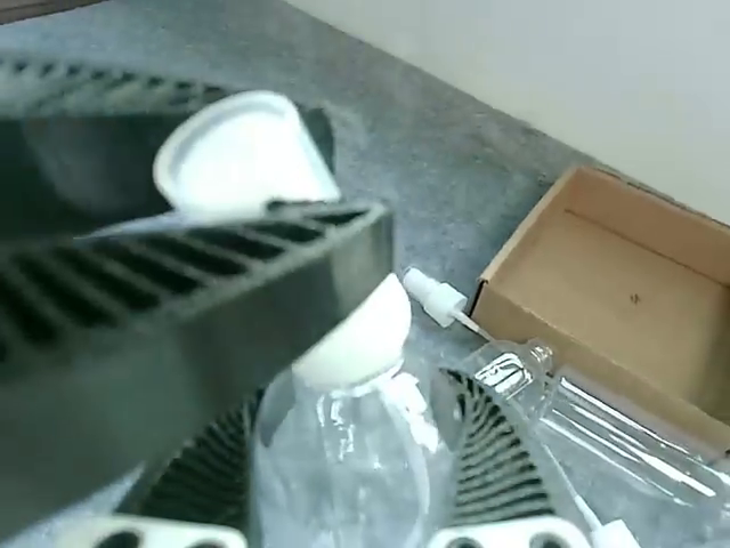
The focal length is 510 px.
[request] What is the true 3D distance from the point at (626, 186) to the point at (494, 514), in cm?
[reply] 34.3
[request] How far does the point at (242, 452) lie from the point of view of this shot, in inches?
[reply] 3.7
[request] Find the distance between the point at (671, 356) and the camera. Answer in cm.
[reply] 32.0
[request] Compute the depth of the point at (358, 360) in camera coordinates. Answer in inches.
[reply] 3.5
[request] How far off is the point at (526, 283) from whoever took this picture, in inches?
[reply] 13.8
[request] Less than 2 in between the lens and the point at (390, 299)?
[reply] no
